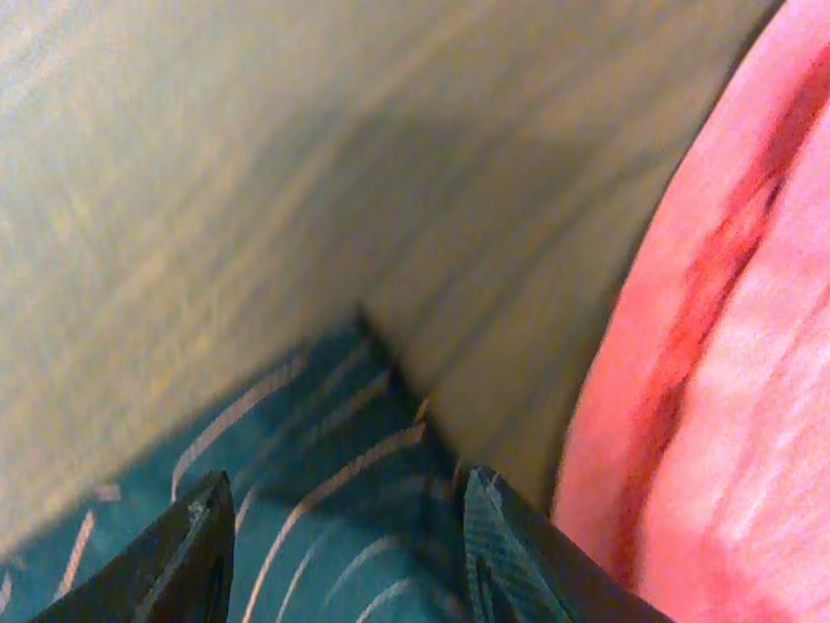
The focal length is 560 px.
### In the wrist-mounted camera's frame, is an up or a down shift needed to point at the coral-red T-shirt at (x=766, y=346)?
up

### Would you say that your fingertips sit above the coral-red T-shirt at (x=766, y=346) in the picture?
no

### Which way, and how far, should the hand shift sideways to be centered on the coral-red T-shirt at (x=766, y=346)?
7.8 cm to the right

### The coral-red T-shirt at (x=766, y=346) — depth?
10.3 cm

